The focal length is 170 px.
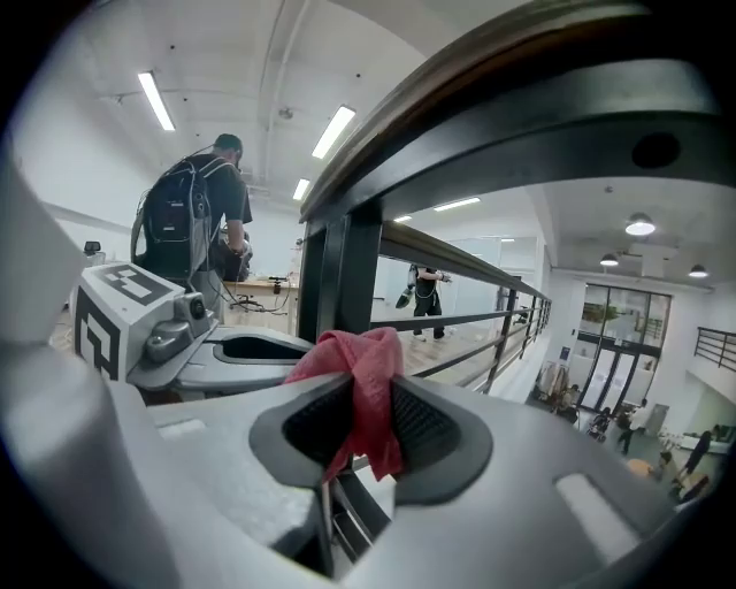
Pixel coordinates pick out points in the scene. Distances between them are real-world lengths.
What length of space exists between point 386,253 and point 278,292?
94.4 cm

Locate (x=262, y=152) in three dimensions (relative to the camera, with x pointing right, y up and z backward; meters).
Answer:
(-2.409, 2.907, -2.776)

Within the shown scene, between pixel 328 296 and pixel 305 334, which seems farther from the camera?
pixel 305 334

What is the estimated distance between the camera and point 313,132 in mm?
2388

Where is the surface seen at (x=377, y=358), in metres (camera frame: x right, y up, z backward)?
(0.002, -0.044, -0.102)

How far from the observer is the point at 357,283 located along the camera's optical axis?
6.34 inches

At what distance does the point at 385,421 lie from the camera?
0.310 feet

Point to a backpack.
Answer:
[202,230]

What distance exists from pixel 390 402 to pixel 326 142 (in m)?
2.876

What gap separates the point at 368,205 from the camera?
13.4 centimetres

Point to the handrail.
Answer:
(519, 81)

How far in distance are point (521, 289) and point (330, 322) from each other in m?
1.505

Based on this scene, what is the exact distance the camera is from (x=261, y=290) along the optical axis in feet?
3.295

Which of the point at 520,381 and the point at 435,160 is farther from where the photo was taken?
the point at 520,381

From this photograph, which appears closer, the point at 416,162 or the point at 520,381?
the point at 416,162

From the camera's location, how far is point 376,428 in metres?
0.093

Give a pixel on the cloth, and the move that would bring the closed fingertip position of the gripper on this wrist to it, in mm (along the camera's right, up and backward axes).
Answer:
(362, 369), offset (0, 2, 6)

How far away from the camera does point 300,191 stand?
3535 millimetres

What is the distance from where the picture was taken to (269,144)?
256.8cm

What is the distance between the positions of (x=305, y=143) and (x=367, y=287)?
3.943 metres
